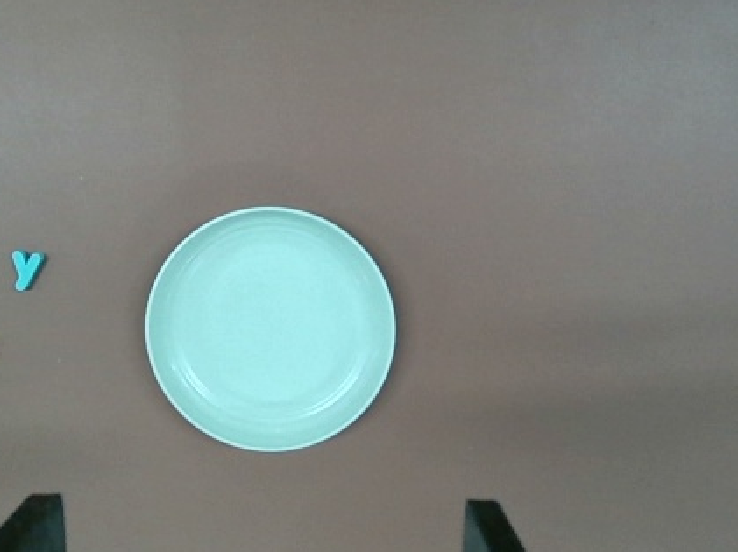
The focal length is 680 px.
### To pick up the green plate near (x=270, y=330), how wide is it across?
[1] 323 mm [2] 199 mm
[2] 199 mm

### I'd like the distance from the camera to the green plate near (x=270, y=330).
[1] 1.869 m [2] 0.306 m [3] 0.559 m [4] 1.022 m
[3] 0.559 m

